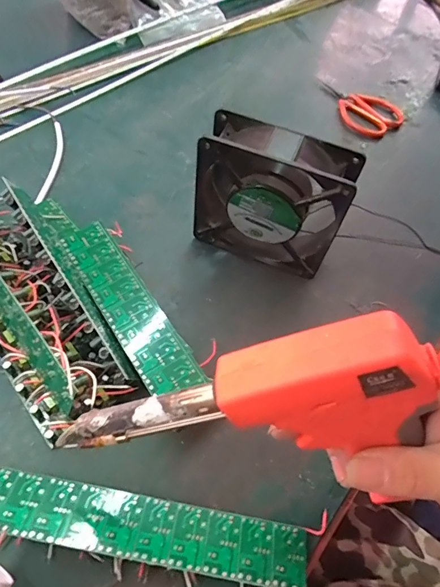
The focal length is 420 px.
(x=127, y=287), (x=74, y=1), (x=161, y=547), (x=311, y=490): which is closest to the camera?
(x=161, y=547)

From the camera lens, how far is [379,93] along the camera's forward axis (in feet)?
2.01

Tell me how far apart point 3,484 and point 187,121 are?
417 mm

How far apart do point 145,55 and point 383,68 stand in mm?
344

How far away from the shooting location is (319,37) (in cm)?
66.7

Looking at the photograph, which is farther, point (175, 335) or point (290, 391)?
point (175, 335)

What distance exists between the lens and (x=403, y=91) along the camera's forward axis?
0.59m

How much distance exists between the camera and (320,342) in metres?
0.17

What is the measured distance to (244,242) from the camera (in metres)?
0.40

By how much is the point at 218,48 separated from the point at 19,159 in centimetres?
34.8

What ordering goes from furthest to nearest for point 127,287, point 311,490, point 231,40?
point 231,40 → point 127,287 → point 311,490

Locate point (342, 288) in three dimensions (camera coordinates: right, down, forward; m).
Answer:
(0.112, -0.004, 0.386)

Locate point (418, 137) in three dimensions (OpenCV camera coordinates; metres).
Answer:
(0.245, -0.193, 0.524)

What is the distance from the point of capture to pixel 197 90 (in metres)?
0.55

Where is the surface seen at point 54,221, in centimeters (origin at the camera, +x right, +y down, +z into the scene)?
(-15.0, -6.5, 38.2)

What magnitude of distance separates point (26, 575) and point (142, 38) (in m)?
0.62

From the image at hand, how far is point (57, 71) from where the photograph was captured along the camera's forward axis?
536 mm

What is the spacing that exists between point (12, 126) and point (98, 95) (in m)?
0.11

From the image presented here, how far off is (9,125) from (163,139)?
168 mm

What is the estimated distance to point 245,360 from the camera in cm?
18.6

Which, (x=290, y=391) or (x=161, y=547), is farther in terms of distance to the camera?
(x=161, y=547)

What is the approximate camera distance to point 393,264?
1.306ft

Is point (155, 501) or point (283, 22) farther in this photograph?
point (283, 22)
